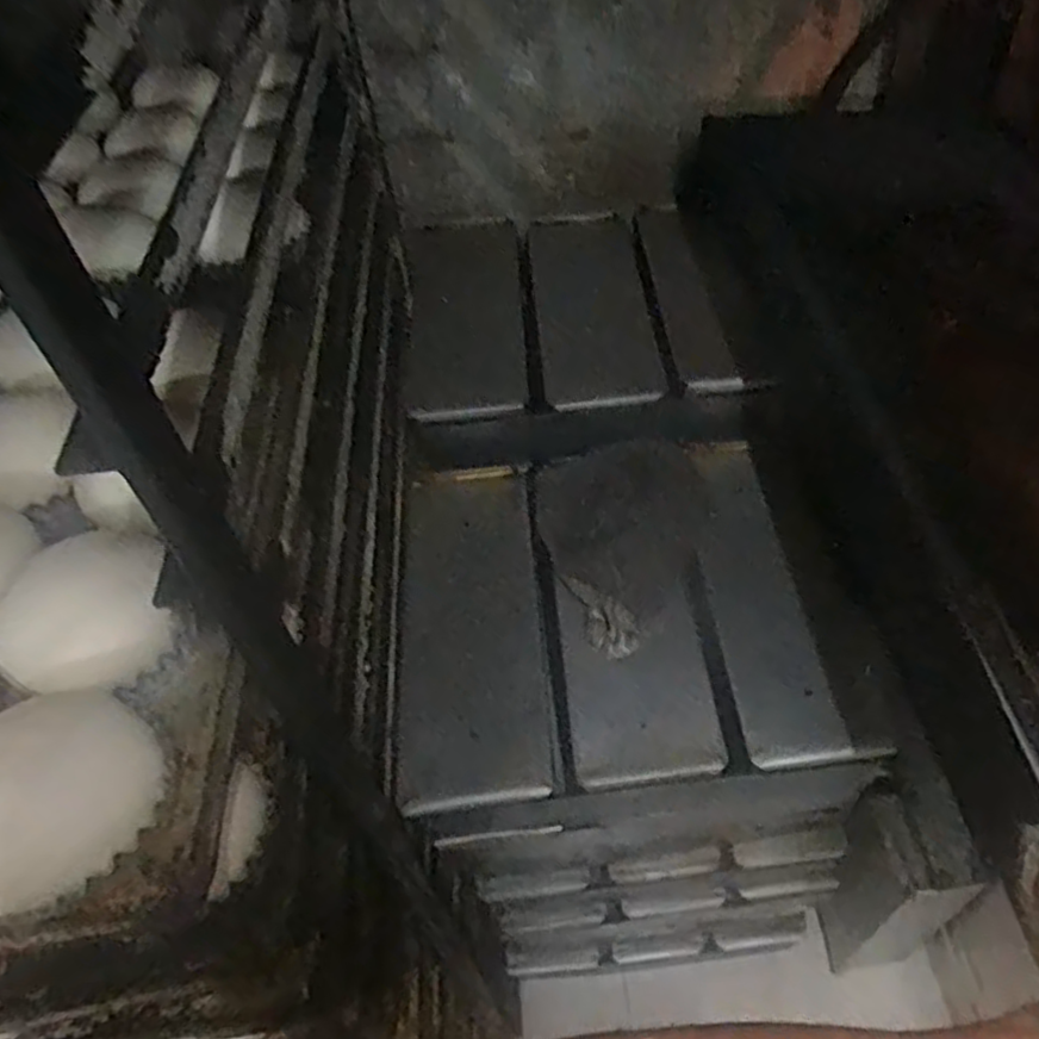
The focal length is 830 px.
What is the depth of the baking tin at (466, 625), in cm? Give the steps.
Edge pixels: (476, 481), (476, 806)
Real span ≈ 31.7 cm
Span in pixels = 806 - 481 = 325 px
Distance from the camera = focal length · real span / span in pixels = 830 · 31.7 / 325 = 81.0 cm
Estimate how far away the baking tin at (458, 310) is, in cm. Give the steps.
Edge pixels: (453, 226), (466, 418)
Real span ≈ 26.2 cm
Span in pixels = √((466 - 453)² + (418 - 226)²) = 192 px
Distance from the camera = focal length · real span / span in pixels = 830 · 26.2 / 192 = 113.3 cm
